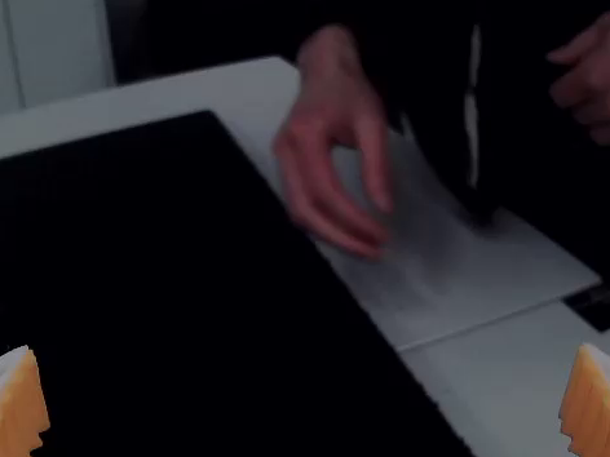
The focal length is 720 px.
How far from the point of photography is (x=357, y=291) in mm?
535

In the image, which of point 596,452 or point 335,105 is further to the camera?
point 335,105

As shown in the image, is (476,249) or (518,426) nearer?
(518,426)

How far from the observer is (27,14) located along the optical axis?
3.090 meters

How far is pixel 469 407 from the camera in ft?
1.347

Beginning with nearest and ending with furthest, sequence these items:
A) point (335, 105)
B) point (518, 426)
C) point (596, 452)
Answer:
1. point (596, 452)
2. point (518, 426)
3. point (335, 105)

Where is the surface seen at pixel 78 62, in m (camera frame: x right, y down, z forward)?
(-1.117, -0.831, 3.299)

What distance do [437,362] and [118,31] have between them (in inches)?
146.49

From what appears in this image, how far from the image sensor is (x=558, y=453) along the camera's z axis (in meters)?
0.366

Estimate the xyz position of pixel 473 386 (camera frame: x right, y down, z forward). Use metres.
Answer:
(0.106, 0.098, 0.428)

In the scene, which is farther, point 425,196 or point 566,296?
point 425,196

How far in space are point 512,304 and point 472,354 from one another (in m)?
0.068

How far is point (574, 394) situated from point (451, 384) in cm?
32.2

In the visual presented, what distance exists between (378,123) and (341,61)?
0.232 ft

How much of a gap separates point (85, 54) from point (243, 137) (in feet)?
9.044

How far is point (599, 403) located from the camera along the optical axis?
0.109 m

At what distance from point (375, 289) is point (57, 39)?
122.52 inches

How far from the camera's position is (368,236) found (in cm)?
46.0

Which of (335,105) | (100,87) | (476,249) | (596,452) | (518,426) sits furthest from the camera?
(100,87)

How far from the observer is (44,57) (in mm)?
3223

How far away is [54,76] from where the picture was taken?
10.788ft

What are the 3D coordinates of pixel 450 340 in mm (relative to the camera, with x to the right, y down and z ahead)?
(98, 75, 472)

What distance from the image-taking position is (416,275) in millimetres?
548
